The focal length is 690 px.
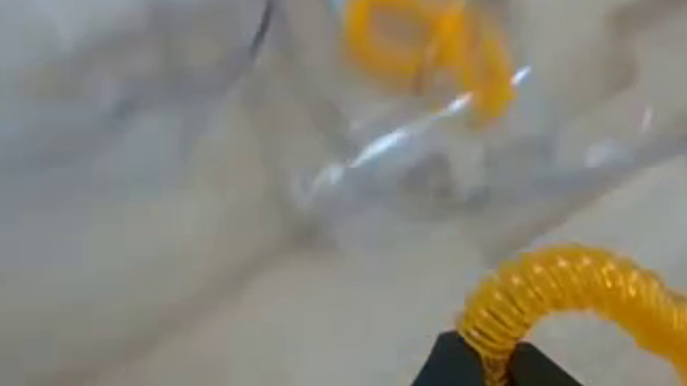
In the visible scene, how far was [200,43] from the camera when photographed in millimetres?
317

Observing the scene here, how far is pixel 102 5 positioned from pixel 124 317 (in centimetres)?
13.2

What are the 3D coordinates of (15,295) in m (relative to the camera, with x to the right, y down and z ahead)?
(-0.119, 0.038, 0.267)

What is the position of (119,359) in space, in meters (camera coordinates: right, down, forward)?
(-0.084, 0.063, 0.269)

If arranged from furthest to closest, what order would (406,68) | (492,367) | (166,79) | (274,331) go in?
(406,68) → (166,79) → (274,331) → (492,367)

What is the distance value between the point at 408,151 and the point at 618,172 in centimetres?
12.2

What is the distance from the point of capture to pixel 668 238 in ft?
1.167

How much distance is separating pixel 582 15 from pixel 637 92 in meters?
0.054

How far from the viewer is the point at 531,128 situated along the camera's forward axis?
0.353m

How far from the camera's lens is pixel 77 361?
26.5 cm

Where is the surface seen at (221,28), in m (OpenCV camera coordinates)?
(-0.053, -0.072, 0.322)

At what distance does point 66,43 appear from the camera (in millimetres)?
301

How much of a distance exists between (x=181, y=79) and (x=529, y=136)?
0.559 feet

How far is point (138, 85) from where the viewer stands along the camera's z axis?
30.4 centimetres

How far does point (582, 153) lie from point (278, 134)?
0.161 metres

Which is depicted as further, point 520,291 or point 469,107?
point 469,107

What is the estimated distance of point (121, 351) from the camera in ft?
0.884

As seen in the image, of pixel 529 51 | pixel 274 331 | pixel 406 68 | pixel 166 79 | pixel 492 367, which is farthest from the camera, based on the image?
pixel 529 51

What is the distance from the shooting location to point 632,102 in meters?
0.377

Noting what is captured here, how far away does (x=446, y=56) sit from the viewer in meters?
0.339

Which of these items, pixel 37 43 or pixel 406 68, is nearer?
pixel 37 43

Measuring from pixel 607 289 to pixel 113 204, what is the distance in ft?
0.750

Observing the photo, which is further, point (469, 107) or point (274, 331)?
point (469, 107)
